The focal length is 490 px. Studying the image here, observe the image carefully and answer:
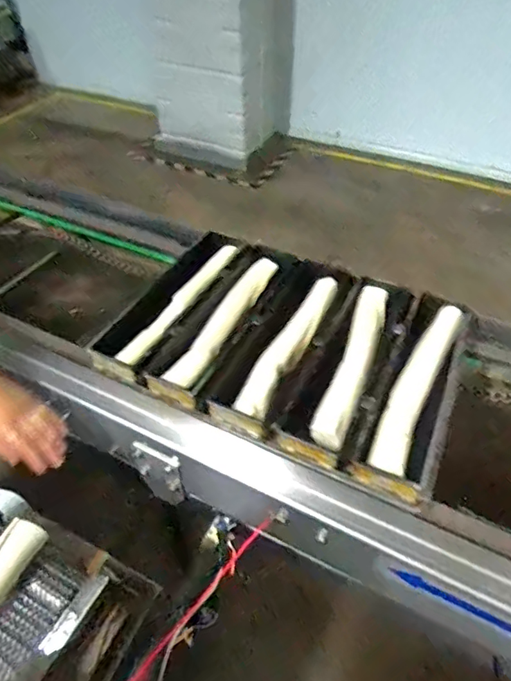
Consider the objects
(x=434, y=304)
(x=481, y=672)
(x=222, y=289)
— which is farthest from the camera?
(x=481, y=672)

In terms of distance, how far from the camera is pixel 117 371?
78.7 cm

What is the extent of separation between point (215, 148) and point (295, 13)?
0.77 m

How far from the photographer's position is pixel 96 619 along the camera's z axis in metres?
0.74

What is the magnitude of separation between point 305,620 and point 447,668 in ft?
1.12

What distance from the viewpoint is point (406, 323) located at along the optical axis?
83.4cm

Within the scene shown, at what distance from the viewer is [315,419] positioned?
0.72 m

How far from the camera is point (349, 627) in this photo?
4.192 ft

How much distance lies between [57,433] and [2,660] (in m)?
0.27

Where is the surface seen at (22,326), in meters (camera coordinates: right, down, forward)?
(-0.413, -0.027, 0.872)

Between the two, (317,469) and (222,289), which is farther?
(222,289)

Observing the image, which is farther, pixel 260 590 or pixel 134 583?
pixel 260 590

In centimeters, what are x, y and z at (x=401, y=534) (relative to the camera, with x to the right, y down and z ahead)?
(19.5, 25.8, 66.9)

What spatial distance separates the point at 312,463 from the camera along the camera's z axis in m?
0.69

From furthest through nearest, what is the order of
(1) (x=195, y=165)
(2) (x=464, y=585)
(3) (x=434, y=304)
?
(1) (x=195, y=165)
(3) (x=434, y=304)
(2) (x=464, y=585)

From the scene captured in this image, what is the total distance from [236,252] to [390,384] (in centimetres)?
40.7

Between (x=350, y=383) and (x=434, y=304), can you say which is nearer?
(x=350, y=383)

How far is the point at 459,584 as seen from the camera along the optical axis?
0.65 meters

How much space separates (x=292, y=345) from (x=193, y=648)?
94.1 cm

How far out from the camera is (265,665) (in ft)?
4.26

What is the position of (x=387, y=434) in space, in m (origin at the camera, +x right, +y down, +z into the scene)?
(0.185, 0.131, 0.695)

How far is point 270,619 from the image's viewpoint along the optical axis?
51.68 inches

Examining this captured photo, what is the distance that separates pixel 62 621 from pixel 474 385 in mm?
763
